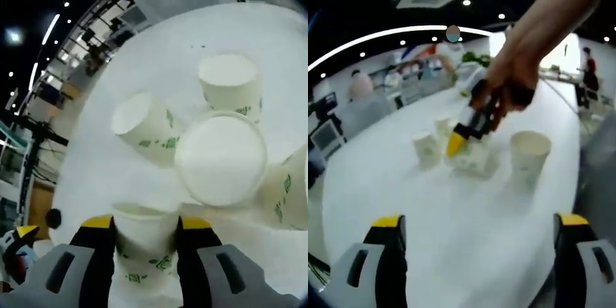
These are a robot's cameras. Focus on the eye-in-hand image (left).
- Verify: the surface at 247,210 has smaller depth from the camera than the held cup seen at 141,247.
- No.
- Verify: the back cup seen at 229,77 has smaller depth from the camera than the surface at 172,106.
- Yes.
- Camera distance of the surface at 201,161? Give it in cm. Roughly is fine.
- Roughly 7 cm.
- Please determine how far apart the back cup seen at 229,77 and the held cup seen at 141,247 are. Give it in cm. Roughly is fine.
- Roughly 13 cm.
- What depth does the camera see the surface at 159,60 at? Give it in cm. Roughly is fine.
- Roughly 30 cm.
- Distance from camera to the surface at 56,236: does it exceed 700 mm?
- No.
